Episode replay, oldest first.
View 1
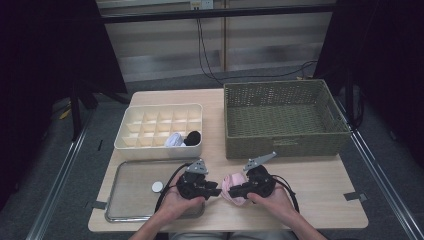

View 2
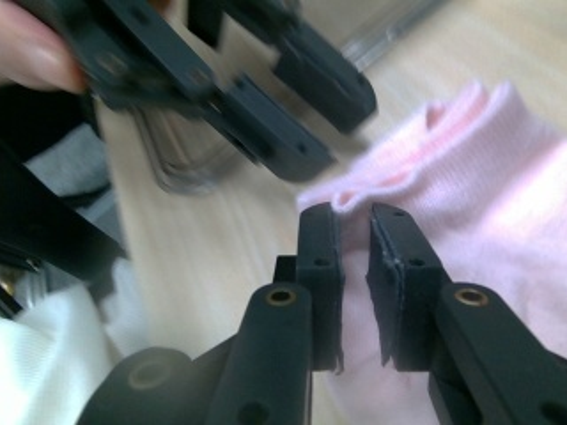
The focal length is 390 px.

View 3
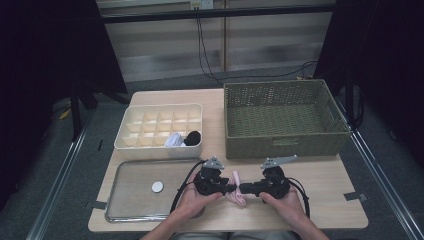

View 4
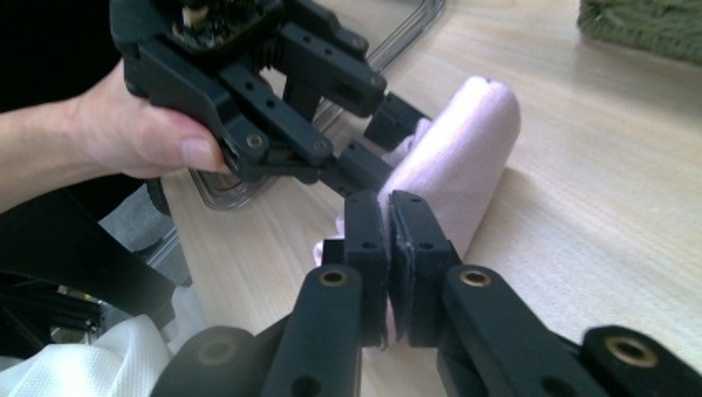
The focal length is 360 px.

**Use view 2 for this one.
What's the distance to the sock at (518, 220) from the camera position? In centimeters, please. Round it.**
9

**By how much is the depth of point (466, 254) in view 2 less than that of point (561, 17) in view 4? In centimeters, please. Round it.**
8

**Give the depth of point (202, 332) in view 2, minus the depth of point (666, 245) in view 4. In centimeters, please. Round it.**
4

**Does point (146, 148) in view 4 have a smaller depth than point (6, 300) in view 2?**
yes

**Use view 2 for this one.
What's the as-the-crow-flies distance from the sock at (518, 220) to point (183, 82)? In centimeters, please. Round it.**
10

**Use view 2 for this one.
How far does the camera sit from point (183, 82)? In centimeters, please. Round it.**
11

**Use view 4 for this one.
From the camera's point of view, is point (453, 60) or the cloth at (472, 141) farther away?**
point (453, 60)

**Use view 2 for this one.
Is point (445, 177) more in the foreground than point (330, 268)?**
no

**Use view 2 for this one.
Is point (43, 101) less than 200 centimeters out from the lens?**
yes

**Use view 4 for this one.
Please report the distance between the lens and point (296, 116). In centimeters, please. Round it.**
13

